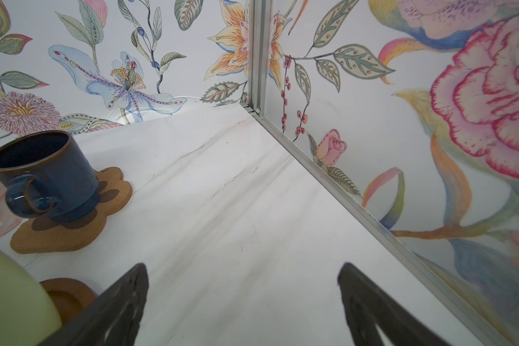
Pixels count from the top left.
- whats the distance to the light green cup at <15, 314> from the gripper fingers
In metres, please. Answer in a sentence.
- Measured from the fingertips, the light green cup at <15, 314> is 0.124 metres away.
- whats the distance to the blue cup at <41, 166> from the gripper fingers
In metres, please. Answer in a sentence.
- Measured from the fingertips, the blue cup at <41, 166> is 0.199 metres away.
